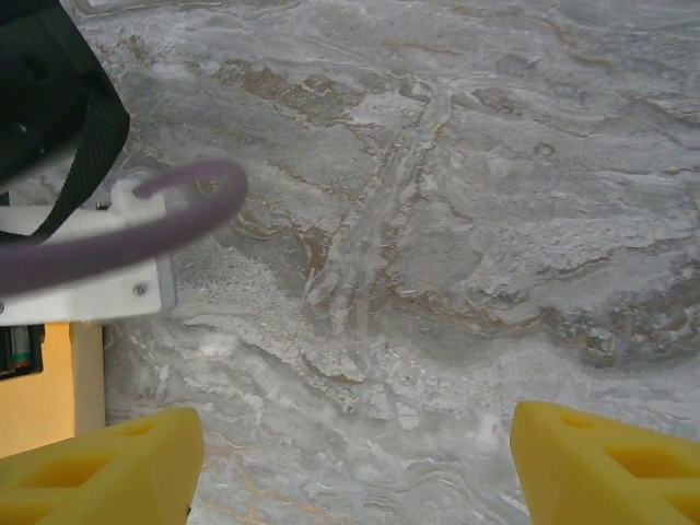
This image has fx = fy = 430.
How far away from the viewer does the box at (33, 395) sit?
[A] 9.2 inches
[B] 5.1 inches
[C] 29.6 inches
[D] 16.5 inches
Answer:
A
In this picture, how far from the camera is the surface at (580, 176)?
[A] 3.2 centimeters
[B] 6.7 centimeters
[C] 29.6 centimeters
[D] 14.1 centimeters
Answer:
C
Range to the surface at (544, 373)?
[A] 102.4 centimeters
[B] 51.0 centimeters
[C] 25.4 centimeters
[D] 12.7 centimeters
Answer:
C
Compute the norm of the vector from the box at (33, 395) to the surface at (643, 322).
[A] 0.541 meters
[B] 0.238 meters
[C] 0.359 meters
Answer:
C
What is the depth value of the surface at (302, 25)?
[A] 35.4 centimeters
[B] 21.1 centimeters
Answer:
A
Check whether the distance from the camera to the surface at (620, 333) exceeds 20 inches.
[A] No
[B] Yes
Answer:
A
